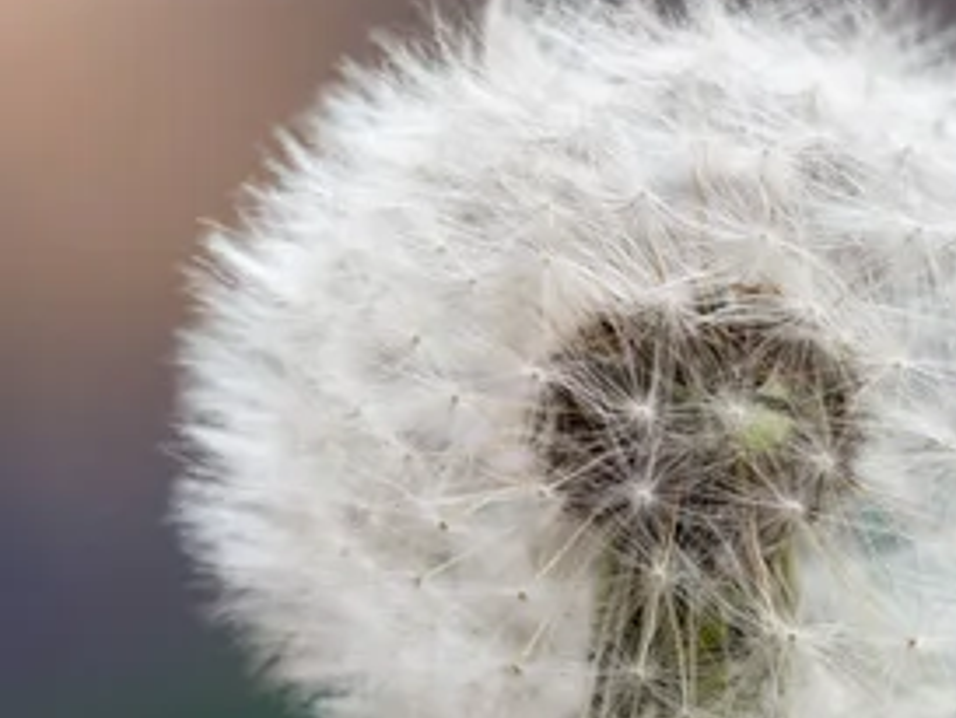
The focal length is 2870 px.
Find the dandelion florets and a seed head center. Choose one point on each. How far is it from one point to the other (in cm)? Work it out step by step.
Dandelion florets: at (691, 418), depth ≈ 12.1 cm
Seed head center: at (698, 425), depth ≈ 12.1 cm
Offset in the image plane ≈ 0.0 cm
Depth offset = 12.1 - 12.1 = 0.0 cm
Distance = √(offset in the image plane² + depth offset²) = √(0.0² + 0.0²) = 0.0 cm
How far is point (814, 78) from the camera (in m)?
0.133
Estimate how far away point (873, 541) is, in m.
0.129
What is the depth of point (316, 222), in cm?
13.3
